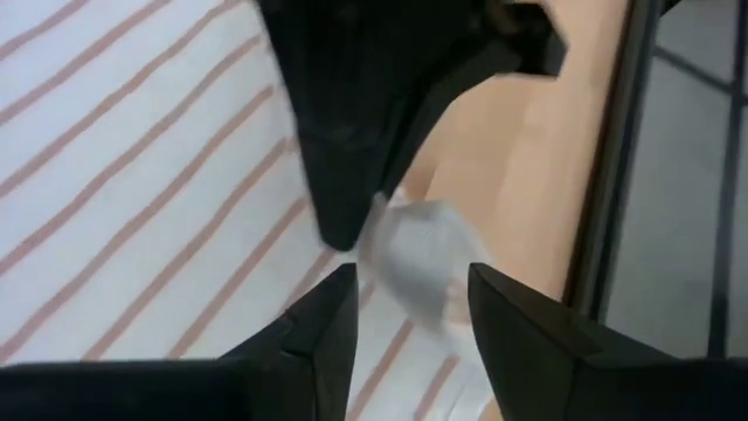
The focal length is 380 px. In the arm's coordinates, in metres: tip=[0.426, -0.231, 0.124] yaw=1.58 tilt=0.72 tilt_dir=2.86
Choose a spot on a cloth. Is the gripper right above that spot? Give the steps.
Cloth: pixel (161, 250)
Spot straight below the gripper: (339, 308)
Gap right in the picture ≈ -0.102 m
Gap up in the picture ≈ 0.029 m
Picture right, in the arm's axes = (cos(yaw), sin(yaw)) = (cos(1.58), sin(1.58)) = (-0.009, 1.000)
Picture up, in the arm's axes = (-sin(yaw), cos(yaw)) = (-1.000, -0.009)
Move = gap right × picture right + gap up × picture up = -0.102 × (-0.009, 1.000) + 0.029 × (-1.000, -0.009) = (-0.028, -0.102) m
New position = tip + move = (0.426, -0.231) + (-0.028, -0.102) = (0.398, -0.333) m
Length of the move = √((-0.028)² + (-0.102)²) = 0.106 m
Lined up (within 0.02 m)? 0.106 ≥ 0.02, so no
